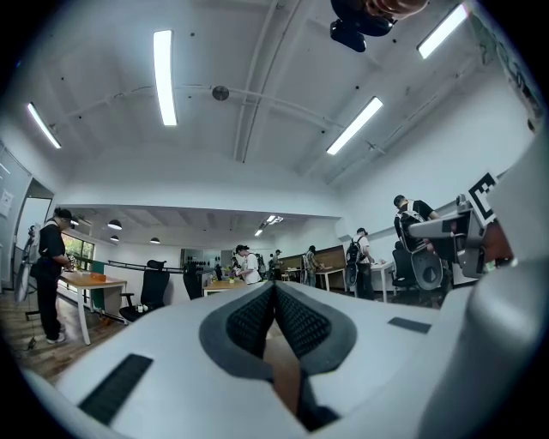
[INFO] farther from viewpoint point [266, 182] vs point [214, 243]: point [214, 243]
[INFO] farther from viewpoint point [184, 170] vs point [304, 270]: point [304, 270]
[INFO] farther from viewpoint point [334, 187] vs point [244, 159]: point [334, 187]
